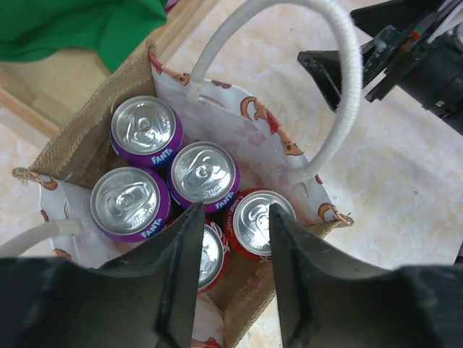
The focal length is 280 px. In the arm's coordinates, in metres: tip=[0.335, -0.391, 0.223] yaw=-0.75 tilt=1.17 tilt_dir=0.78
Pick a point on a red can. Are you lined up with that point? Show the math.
Red can: at (247, 217)
Going straight down, the gripper lands at: (229, 228)
Error right in the image ≈ 0.014 m
Error up in the image ≈ 0.009 m
Image right, in the arm's axes = (cos(yaw), sin(yaw)) = (cos(-0.75), sin(-0.75)) = (0.732, -0.682)
Image up, in the arm's axes = (-sin(yaw), cos(yaw)) = (0.682, 0.732)
Move = error right × image right + error up × image up = 0.014 × (0.732, -0.682) + 0.009 × (0.682, 0.732) = (0.016, -0.003) m
New position = tip + move = (0.335, -0.391) + (0.016, -0.003) = (0.351, -0.394) m
Distance to move = √(0.016² + (-0.003)²) = 0.016 m
Lined up (within 0.02 m)? 0.016 < 0.02, so yes
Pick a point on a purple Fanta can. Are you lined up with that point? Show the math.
Purple Fanta can: at (147, 130)
Going straight down, the gripper lands at: (229, 228)
Error right in the image ≈ -0.071 m
Error up in the image ≈ 0.080 m
Image right, in the arm's axes = (cos(yaw), sin(yaw)) = (cos(-0.75), sin(-0.75)) = (0.732, -0.682)
Image up, in the arm's axes = (-sin(yaw), cos(yaw)) = (0.682, 0.732)
Move = error right × image right + error up × image up = -0.071 × (0.732, -0.682) + 0.080 × (0.682, 0.732) = (0.003, 0.107) m
New position = tip + move = (0.335, -0.391) + (0.003, 0.107) = (0.338, -0.284) m
Distance to move = √(0.003² + 0.107²) = 0.107 m
Lined up (within 0.02 m)? 0.107 ≥ 0.02, so no
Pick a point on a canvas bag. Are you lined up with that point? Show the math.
Canvas bag: at (79, 155)
Going straight down, the gripper lands at: (229, 228)
Error right in the image ≈ -0.122 m
Error up in the image ≈ 0.055 m
Image right, in the arm's axes = (cos(yaw), sin(yaw)) = (cos(-0.75), sin(-0.75)) = (0.732, -0.682)
Image up, in the arm's axes = (-sin(yaw), cos(yaw)) = (0.682, 0.732)
Move = error right × image right + error up × image up = -0.122 × (0.732, -0.682) + 0.055 × (0.682, 0.732) = (-0.052, 0.123) m
New position = tip + move = (0.335, -0.391) + (-0.052, 0.123) = (0.283, -0.268) m
Distance to move = √((-0.052)² + 0.123²) = 0.134 m
Lined up (within 0.02 m)? 0.134 ≥ 0.02, so no
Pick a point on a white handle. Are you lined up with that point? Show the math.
White handle: at (333, 12)
Going straight down, the gripper lands at: (229, 228)
Error right in the image ≈ 0.040 m
Error up in the image ≈ 0.083 m
Image right, in the arm's axes = (cos(yaw), sin(yaw)) = (cos(-0.75), sin(-0.75)) = (0.732, -0.682)
Image up, in the arm's axes = (-sin(yaw), cos(yaw)) = (0.682, 0.732)
Move = error right × image right + error up × image up = 0.040 × (0.732, -0.682) + 0.083 × (0.682, 0.732) = (0.086, 0.033) m
New position = tip + move = (0.335, -0.391) + (0.086, 0.033) = (0.421, -0.358) m
Distance to move = √(0.086² + 0.033²) = 0.092 m
Lined up (within 0.02 m)? 0.092 ≥ 0.02, so no
